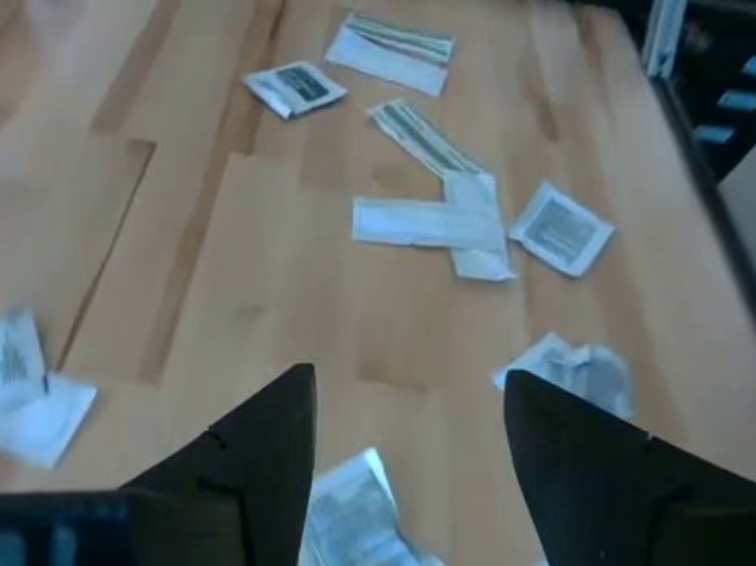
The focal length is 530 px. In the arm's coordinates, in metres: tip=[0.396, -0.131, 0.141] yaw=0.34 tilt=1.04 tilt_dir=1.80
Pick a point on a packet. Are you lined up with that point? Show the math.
Packet: pixel (363, 521)
Spot straight below the gripper: (333, 546)
Gap right in the image ≈ 0.011 m
Gap up in the image ≈ 0.009 m
Image right, in the arm's axes = (cos(yaw), sin(yaw)) = (cos(0.34), sin(0.34)) = (0.943, 0.333)
Image up, in the arm's axes = (-sin(yaw), cos(yaw)) = (-0.333, 0.943)
Move = gap right * image right + gap up * image up = 0.011 * (0.943, 0.333) + 0.009 * (-0.333, 0.943) = (0.007, 0.012) m
Target = tip + move = (0.396, -0.131) + (0.007, 0.012) = (0.403, -0.119) m
Distance to move = sqrt(0.007^2 + 0.012^2) = 0.014 m
Lined up (within 0.02 m)? 0.014 < 0.02, so yes
